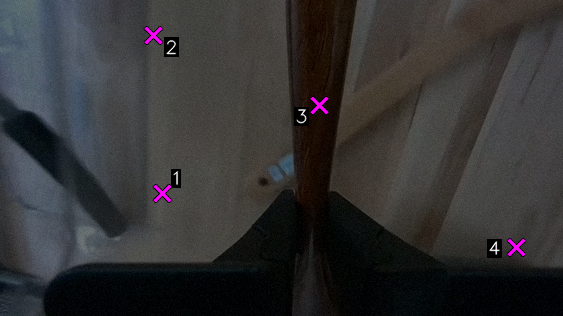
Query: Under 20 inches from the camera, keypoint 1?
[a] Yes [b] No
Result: a
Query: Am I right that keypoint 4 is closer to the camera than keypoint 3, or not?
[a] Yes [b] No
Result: b
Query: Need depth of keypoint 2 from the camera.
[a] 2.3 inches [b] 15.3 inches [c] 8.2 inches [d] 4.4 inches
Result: c
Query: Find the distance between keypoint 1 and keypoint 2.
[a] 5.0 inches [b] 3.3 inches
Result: a
